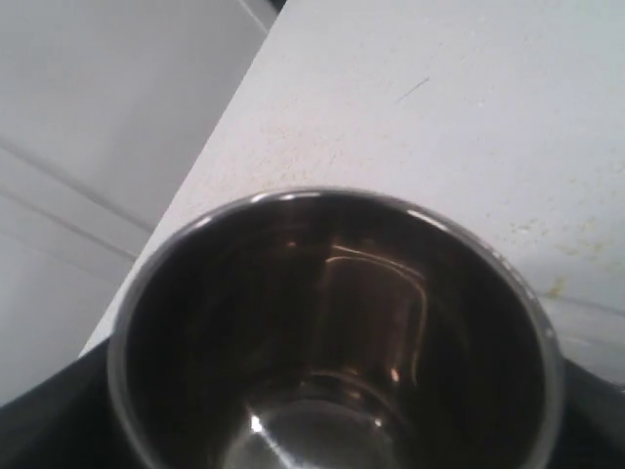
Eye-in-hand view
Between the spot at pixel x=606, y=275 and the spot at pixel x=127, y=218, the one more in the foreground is the spot at pixel x=606, y=275.
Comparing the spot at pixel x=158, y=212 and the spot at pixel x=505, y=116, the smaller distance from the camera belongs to the spot at pixel x=505, y=116.
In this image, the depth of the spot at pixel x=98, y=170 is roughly 942 millimeters.
